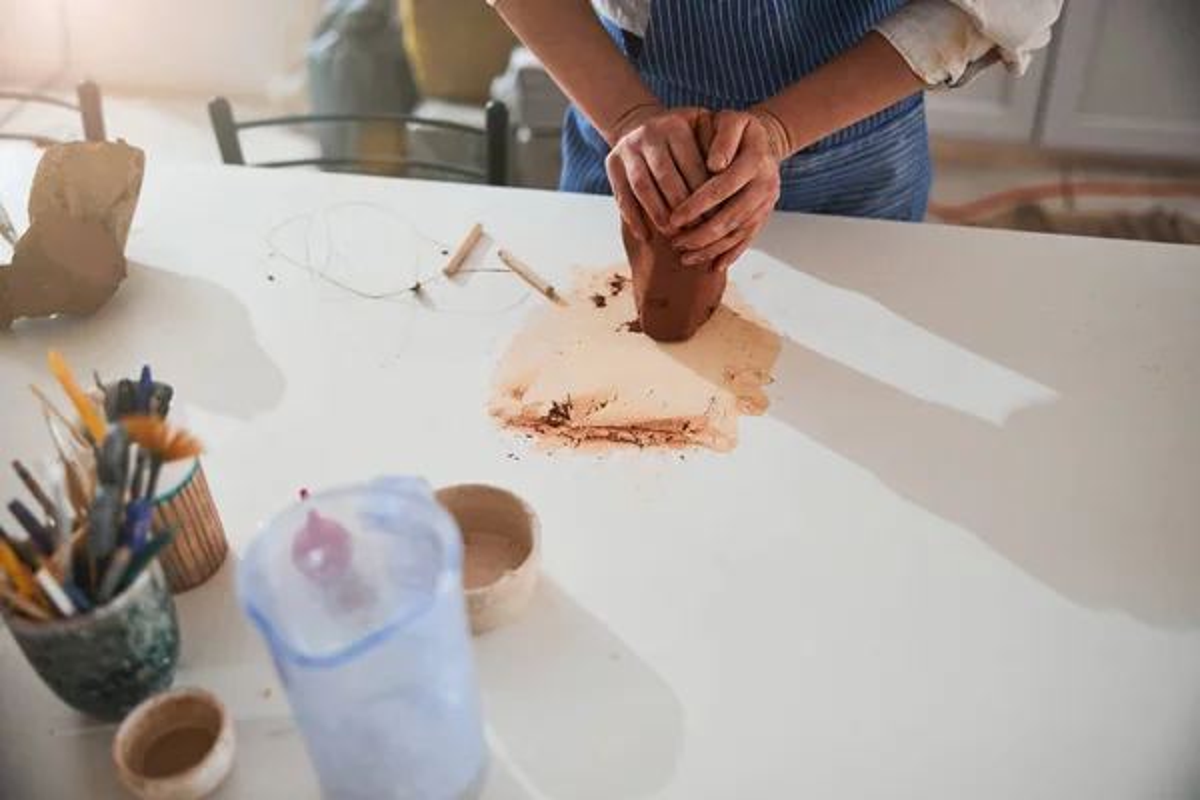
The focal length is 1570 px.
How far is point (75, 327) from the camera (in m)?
1.469
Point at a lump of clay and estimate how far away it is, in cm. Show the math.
Pixel: (673, 279)
Opposite edges: (667, 341), (701, 117)
Size in pixels = √((701 - 667)² + (341 - 117)²) = 227 px
Actual size ≈ 20.6 cm
Distance = focal length × actual size / size in pixels = 1570 × 20.6 / 227 = 142.5 cm
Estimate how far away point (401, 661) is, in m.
1.008
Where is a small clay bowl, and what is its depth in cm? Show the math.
Pixel: (495, 553)
Opposite edges: (483, 485), (507, 623)
Size in pixels = √((507 - 483)² + (623 - 485)²) = 140 px
Actual size ≈ 10.8 cm
Distance = focal length × actual size / size in pixels = 1570 × 10.8 / 140 = 121.1 cm
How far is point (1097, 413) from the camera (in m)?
1.372
